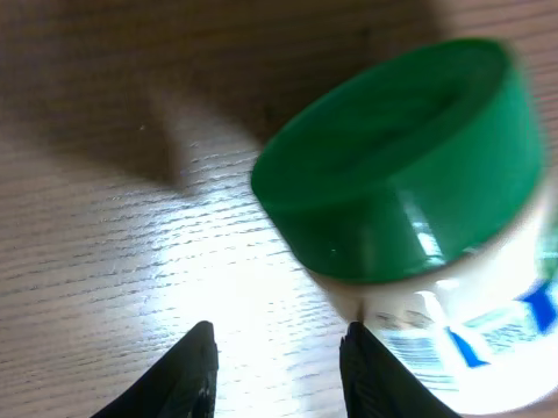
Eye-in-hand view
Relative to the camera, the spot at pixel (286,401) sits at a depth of 0.173 metres.
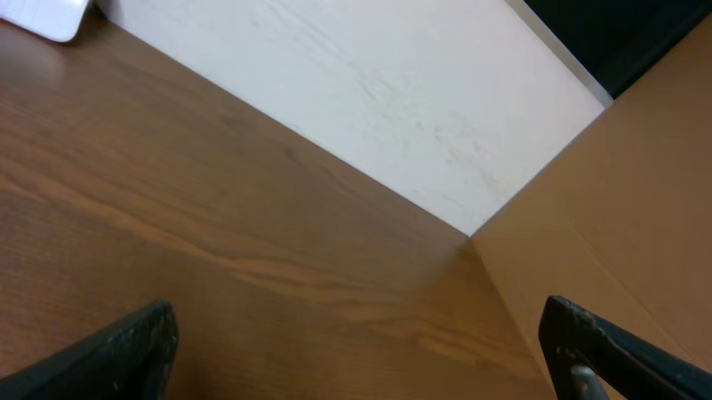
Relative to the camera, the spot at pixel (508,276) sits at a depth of 0.646 metres.
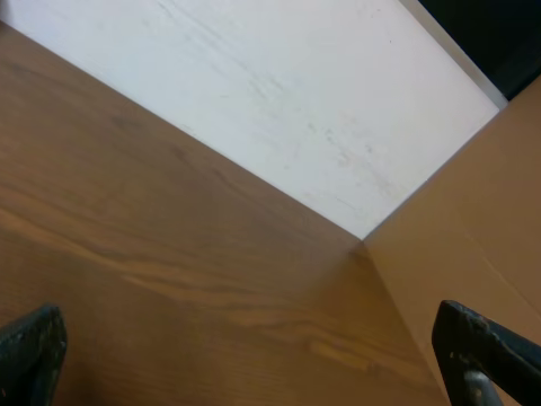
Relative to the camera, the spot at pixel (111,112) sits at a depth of 0.480 metres.
